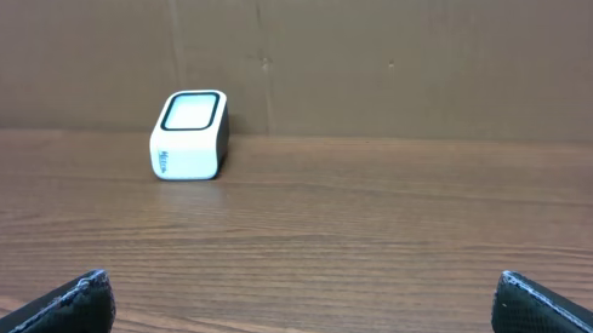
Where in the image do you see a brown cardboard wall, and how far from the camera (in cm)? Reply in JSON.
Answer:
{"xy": [403, 30], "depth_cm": 56.0}

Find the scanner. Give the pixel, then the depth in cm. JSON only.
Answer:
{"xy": [189, 135], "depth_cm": 52.3}

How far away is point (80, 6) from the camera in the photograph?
0.637 meters

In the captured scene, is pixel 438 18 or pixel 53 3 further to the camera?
pixel 53 3

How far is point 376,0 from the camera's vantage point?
54.9 cm

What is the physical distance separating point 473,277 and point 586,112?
0.379 meters

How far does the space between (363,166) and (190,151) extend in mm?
236

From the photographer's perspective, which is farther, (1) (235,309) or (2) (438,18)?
(2) (438,18)

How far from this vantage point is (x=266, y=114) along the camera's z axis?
0.659 metres

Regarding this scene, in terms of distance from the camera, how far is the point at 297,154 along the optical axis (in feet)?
1.956

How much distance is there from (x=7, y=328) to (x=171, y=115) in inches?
20.25

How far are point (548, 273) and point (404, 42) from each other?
14.02 inches

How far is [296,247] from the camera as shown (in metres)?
0.406

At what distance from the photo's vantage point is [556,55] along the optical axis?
0.535 m

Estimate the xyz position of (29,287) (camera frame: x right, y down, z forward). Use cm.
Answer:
(-24.9, 11.3, 37.2)

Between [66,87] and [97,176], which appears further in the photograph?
[66,87]

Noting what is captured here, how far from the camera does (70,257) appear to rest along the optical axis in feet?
1.334

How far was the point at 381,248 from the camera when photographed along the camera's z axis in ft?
1.304

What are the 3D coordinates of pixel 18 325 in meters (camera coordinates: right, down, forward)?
(-0.047, 0.027, 0.068)
